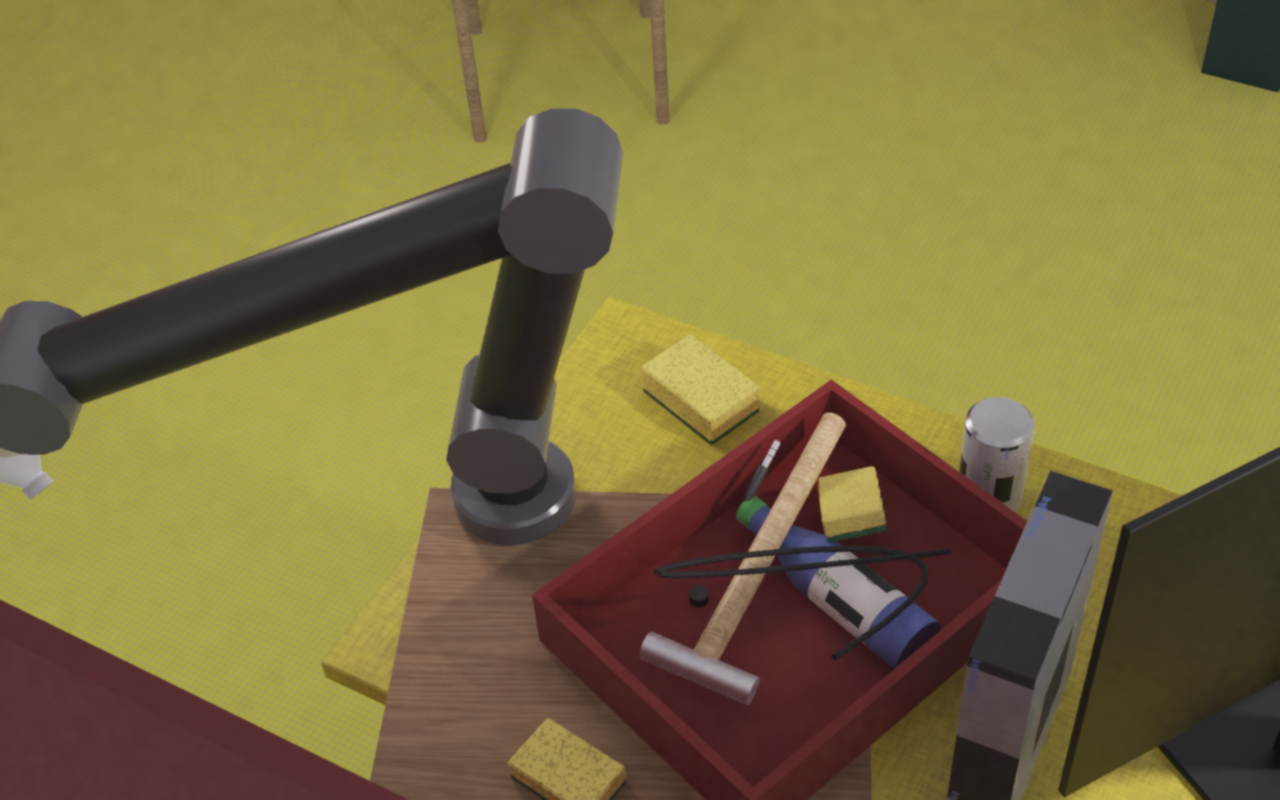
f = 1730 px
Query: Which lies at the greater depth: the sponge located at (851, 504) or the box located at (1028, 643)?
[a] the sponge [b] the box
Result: a
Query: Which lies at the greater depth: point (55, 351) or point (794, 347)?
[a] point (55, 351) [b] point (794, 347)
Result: b
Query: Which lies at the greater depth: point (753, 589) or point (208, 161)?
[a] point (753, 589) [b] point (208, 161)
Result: b
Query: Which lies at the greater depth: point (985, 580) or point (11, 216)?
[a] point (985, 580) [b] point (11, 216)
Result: b
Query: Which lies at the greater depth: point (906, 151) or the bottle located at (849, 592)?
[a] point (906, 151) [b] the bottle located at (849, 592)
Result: a
